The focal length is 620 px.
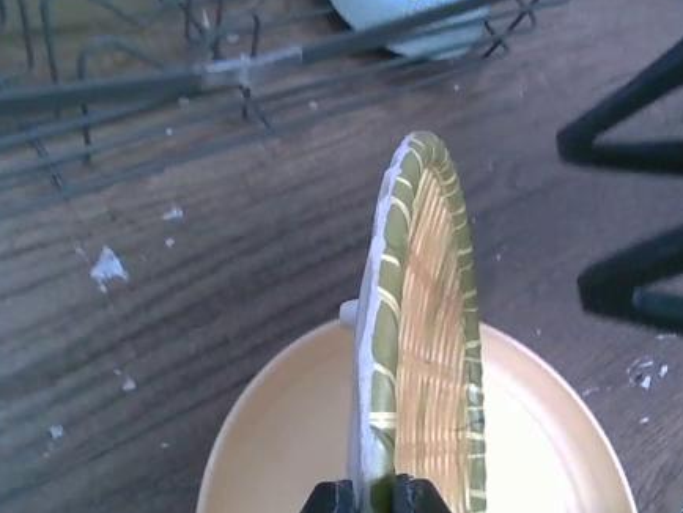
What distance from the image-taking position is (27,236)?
28.7 centimetres

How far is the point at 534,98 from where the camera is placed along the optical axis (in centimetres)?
44.5

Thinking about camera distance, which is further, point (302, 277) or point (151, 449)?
point (302, 277)

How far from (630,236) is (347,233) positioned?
0.20 metres

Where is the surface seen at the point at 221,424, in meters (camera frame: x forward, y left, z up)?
(0.269, 0.053, -0.074)

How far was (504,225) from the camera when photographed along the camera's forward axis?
0.38 metres

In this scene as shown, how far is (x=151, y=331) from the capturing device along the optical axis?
0.28 metres

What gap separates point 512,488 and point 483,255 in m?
0.14

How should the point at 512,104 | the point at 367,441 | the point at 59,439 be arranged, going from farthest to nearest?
1. the point at 512,104
2. the point at 59,439
3. the point at 367,441

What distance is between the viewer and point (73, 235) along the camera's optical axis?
0.962ft

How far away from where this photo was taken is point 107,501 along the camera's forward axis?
242mm

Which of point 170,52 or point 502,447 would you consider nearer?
point 502,447

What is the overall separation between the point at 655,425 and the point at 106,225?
31.2 centimetres

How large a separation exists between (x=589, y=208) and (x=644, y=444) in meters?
0.16

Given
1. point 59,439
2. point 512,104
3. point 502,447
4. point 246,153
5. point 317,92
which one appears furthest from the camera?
point 512,104

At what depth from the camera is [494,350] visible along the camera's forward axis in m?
0.30

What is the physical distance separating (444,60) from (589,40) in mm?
154

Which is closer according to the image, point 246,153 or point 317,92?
point 246,153

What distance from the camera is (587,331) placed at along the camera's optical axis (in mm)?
354

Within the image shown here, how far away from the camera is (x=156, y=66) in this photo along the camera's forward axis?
0.36 m

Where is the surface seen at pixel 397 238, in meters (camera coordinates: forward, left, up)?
(0.112, -0.010, 0.003)

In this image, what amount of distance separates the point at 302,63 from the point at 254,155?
10.9 cm

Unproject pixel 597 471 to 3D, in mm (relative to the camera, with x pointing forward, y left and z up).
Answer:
(284, -123, -103)
